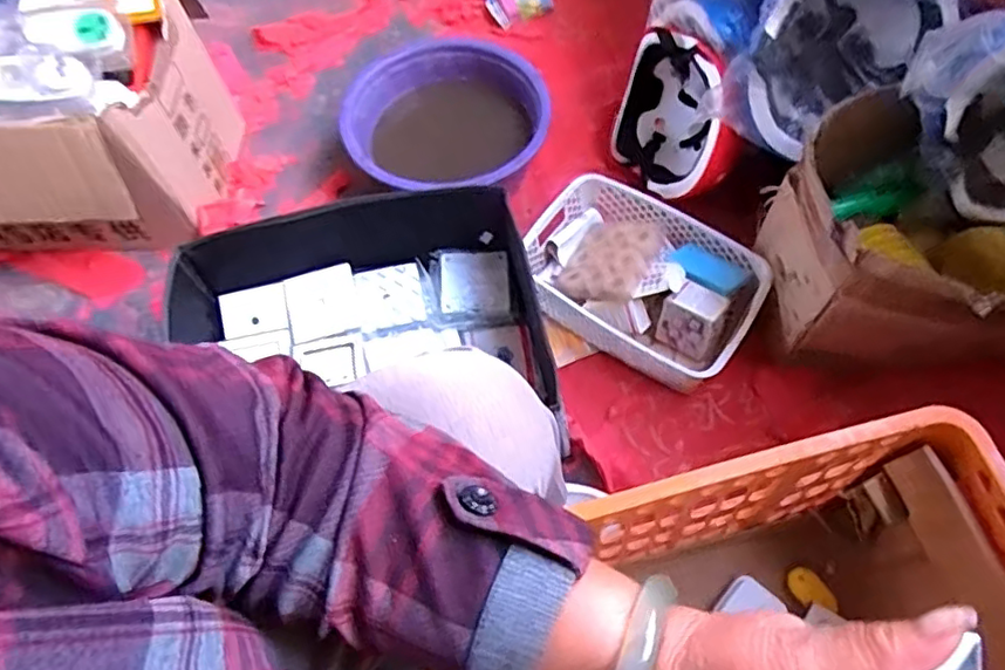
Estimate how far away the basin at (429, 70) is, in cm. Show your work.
Endpoints: (339, 114), (550, 114)
True size ≈ 31.8 cm
Size in pixels = 550 − 339 = 211 px
Focal length ≈ 680 px
Distance = focal length × true size ÷ size in pixels = 680 × 31.8 ÷ 211 = 102.5 cm
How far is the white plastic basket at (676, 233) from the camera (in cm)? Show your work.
Endpoints: (533, 223), (746, 335)
True size ≈ 31.2 cm
Size in pixels = √((746 − 533)² + (335 − 223)²) = 241 px
Distance = focal length × true size ÷ size in pixels = 680 × 31.2 ÷ 241 = 88.0 cm
